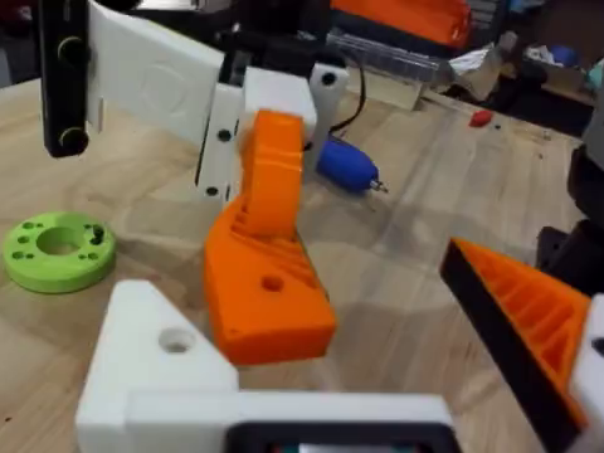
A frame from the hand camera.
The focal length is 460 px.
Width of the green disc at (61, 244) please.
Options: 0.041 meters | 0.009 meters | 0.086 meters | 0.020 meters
0.086 meters
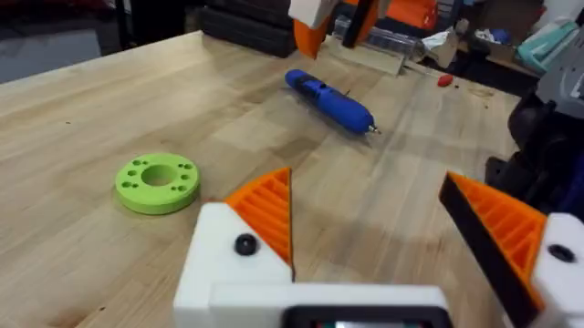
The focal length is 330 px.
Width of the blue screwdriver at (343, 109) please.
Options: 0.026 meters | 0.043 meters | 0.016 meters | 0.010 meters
0.043 meters
